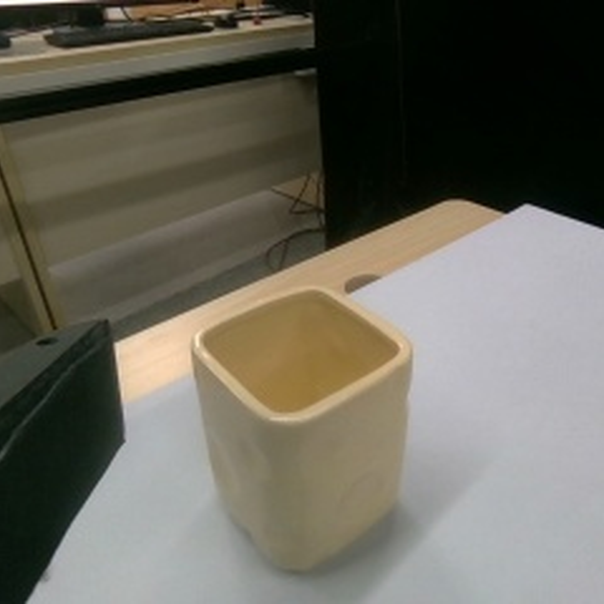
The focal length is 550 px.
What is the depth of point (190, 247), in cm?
186.9
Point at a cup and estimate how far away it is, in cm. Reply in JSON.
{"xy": [305, 421], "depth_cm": 20.6}
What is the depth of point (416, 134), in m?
1.453
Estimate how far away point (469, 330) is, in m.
0.433
